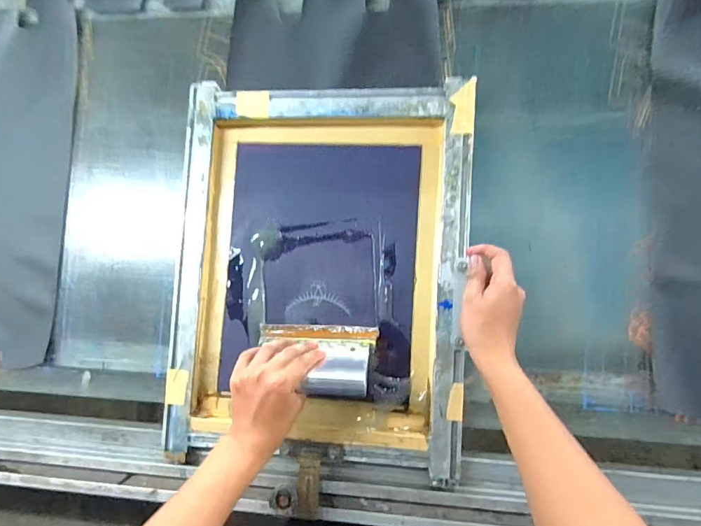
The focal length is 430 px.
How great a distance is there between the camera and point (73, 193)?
654 millimetres

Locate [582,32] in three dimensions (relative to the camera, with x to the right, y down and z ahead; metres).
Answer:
(0.322, -0.318, 0.654)

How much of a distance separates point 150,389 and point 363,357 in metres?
0.33

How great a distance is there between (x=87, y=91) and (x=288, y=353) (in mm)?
543

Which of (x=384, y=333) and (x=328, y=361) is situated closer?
(x=328, y=361)

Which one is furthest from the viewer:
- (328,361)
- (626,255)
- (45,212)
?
(45,212)

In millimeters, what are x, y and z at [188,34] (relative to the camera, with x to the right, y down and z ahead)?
(-250, -345, 671)

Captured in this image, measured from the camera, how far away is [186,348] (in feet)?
1.90

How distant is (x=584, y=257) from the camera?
0.58m

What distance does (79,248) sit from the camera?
2.104 feet

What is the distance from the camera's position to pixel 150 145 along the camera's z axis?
0.65m

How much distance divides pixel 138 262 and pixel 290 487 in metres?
0.39

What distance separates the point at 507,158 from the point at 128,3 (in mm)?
640

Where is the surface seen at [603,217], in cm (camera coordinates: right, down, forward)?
(32.8, -5.6, 58.9)

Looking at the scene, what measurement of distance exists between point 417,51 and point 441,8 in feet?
0.26

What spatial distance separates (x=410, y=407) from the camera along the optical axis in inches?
22.33

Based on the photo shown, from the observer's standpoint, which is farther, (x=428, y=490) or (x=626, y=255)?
(x=626, y=255)

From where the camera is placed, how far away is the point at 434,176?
24.39 inches

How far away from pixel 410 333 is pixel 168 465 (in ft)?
1.27

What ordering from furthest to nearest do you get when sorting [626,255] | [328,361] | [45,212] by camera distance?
[45,212]
[626,255]
[328,361]

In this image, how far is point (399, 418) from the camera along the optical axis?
566mm

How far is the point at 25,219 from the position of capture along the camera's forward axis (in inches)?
25.35

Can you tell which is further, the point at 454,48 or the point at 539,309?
the point at 454,48
